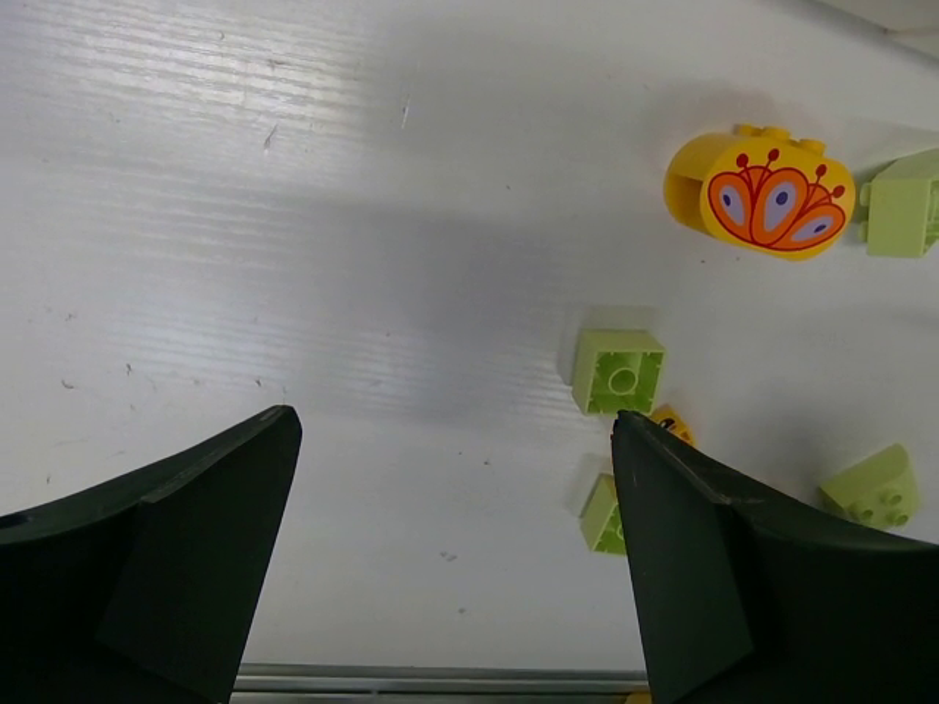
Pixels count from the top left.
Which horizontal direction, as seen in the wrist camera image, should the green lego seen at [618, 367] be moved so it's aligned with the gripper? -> left
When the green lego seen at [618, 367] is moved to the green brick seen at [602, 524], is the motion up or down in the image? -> down
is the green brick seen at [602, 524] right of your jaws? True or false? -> True.
